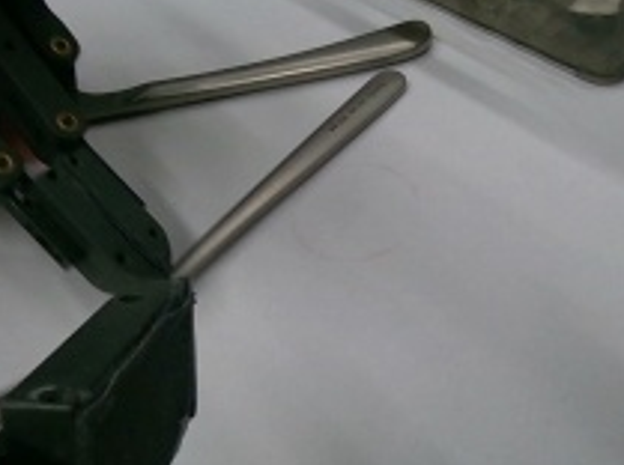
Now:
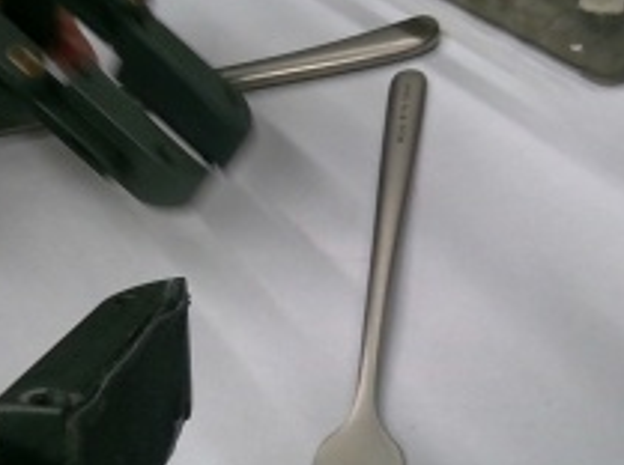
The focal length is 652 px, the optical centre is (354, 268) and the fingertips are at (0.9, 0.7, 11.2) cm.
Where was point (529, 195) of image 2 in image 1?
[530, 192]
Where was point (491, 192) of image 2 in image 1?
[490, 190]
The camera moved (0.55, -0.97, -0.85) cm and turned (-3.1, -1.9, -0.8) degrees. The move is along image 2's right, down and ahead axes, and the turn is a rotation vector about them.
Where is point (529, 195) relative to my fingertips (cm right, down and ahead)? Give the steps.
In image 1: (530, 192)
Lens distortion: small
With the camera's turn undone = (530, 192) rotated by (3.1, 1.9, 0.8) degrees = (556, 158)
Shift in y = 158 - 195 = -37 px
Pixels from centre = 158 - 268 = -110 px
Depth = (focal length * move down - pixels from centre * move ahead) / shift = (652 * (-0.97) - (-110) * (-0.85)) / (-37) = (-632.44 - 93.5) / (-37) = -725.94 / (-37) = 19.6 cm
Right of the camera = (x - centre x) * depth / focal length = (529 - 354) * 19.6 / 652 = 5.3 cm
Down from the camera = (y - centre y) * depth / focal length = (195 - 268) * 19.6 / 652 = -2.2 cm
From the fingertips = (right, down, depth) - fingertips = (5.3, -2.2, 19.6) - (0.9, 0.7, 11.2) = (4.4, -2.9, 8.4) cm
Between the fingers? no
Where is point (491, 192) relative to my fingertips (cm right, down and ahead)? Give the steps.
In image 1: (490, 190)
Lens distortion: small
With the camera's turn undone = (490, 190) rotated by (3.1, 1.9, 0.8) degrees = (515, 155)
Shift in y = 155 - 192 = -37 px
Pixels from centre = 155 - 268 = -113 px
Depth = (focal length * move down - pixels from centre * move ahead) / shift = (652 * (-0.97) - (-113) * (-0.85)) / (-37) = (-632.44 - 96.05) / (-37) = -728.49 / (-37) = 19.7 cm
Right of the camera = (x - centre x) * depth / focal length = (491 - 354) * 19.7 / 652 = 4.1 cm
Down from the camera = (y - centre y) * depth / focal length = (192 - 268) * 19.7 / 652 = -2.3 cm
From the fingertips = (right, down, depth) - fingertips = (4.1, -2.3, 19.7) - (0.9, 0.7, 11.2) = (3.2, -3.0, 8.5) cm
Between the fingers? no
